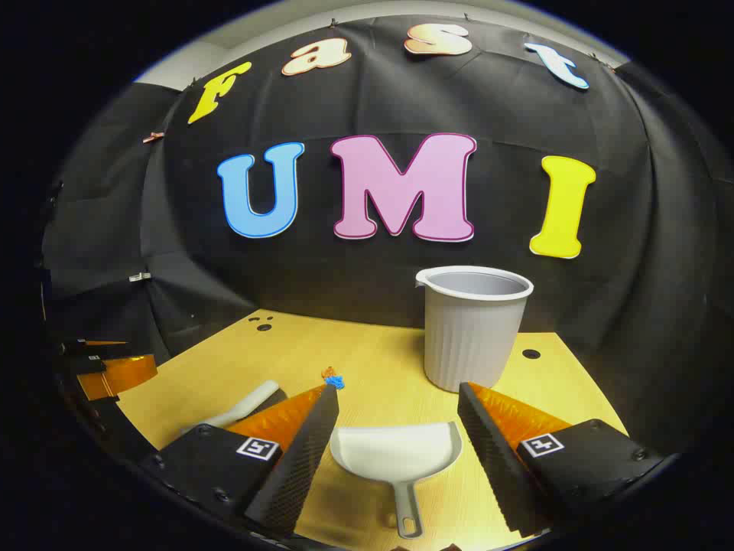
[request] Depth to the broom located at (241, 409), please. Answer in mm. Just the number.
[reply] 320
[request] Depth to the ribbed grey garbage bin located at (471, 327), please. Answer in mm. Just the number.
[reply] 361
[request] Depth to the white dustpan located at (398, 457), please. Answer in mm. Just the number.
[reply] 269
